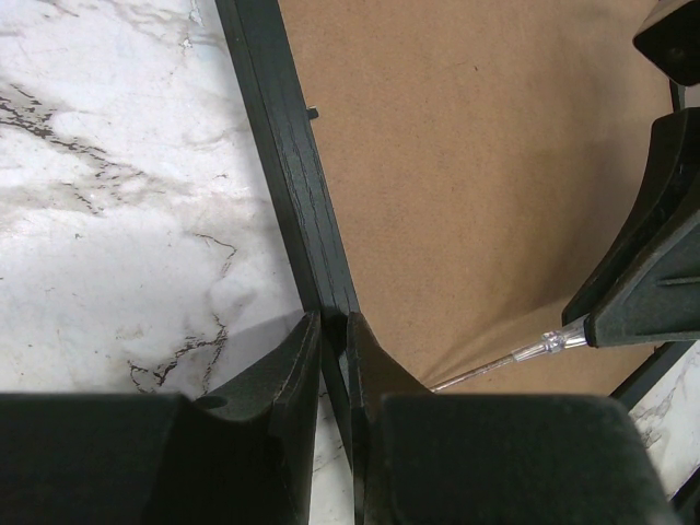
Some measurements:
Q: Forward distance along the tool axis, fingertips to the brown backing board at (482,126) in centimeters?
A: 9.6
Q: By how much, and which way, is the brown backing board off to the side of the gripper in centimeters? Count right as positive.
A: 6.7
